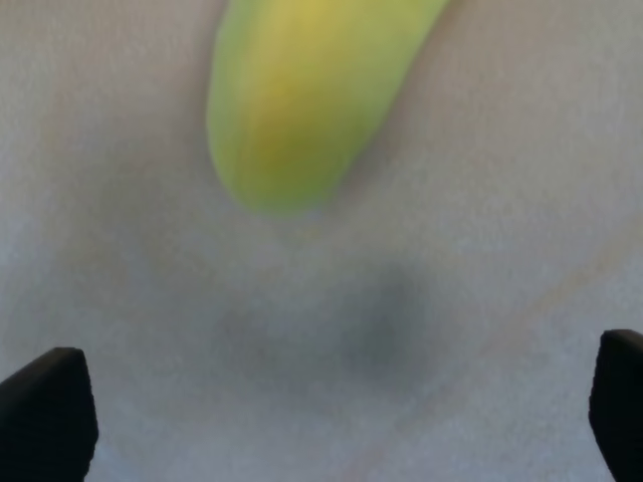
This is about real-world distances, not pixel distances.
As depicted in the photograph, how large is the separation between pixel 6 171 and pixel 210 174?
0.09 metres

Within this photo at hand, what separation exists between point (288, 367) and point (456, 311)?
67 mm

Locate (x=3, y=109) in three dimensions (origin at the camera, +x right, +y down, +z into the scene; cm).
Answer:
(-11.7, -4.8, 22.6)

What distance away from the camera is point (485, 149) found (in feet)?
0.60

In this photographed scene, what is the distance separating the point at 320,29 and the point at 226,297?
3.98 inches

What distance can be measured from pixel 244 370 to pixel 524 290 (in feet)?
0.35

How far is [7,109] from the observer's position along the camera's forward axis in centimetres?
22.5

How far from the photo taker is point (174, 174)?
0.703 feet

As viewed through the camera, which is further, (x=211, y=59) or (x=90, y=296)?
(x=90, y=296)

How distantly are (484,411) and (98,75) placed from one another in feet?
0.57

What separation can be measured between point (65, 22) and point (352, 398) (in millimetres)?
163

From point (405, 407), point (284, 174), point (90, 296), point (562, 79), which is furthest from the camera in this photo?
point (90, 296)

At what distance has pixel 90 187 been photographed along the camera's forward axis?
0.742ft

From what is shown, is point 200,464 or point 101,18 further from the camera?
point 200,464

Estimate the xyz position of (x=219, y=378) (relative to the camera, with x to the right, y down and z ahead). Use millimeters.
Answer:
(-41, 53, 238)

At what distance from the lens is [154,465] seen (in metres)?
0.26

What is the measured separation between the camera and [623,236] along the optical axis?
17.9 cm

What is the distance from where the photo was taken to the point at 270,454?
243 mm

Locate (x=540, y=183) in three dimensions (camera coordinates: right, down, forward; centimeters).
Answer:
(6.3, -1.7, 18.1)

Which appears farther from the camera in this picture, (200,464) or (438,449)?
(200,464)

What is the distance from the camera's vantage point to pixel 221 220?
0.21m

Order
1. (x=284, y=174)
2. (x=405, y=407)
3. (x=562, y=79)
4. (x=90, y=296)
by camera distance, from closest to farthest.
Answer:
1. (x=562, y=79)
2. (x=284, y=174)
3. (x=405, y=407)
4. (x=90, y=296)

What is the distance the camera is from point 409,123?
18.6 centimetres
